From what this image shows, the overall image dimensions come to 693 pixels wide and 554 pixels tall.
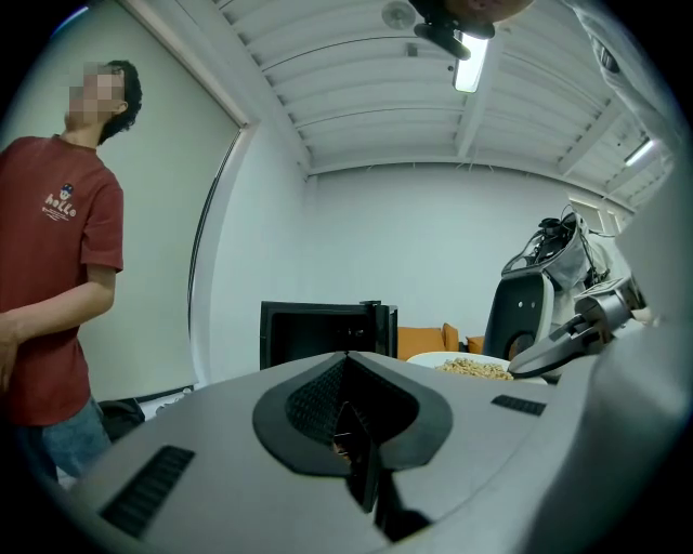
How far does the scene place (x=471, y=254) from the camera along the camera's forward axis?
1440 mm

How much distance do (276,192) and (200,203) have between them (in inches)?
26.11

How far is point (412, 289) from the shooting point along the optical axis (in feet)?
4.92

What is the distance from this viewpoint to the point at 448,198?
1.58m

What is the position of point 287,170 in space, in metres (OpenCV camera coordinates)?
(-0.610, -1.079, 1.461)

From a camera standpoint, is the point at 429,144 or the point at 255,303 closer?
the point at 255,303

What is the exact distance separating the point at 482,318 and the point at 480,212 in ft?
3.83

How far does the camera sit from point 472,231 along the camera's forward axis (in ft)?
4.84

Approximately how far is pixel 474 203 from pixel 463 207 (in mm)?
166

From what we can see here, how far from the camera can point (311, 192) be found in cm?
187.2

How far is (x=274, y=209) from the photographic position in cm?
130.5

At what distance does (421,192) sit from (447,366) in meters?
1.97

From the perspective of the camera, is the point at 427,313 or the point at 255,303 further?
the point at 427,313

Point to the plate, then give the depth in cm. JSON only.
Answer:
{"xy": [429, 358], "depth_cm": 17.9}

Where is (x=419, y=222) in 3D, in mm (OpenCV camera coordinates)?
(765, -557, 1597)

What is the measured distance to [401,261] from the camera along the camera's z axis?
5.133 ft

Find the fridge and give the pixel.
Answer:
(319, 331)

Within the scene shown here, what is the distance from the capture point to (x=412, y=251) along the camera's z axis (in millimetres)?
1562
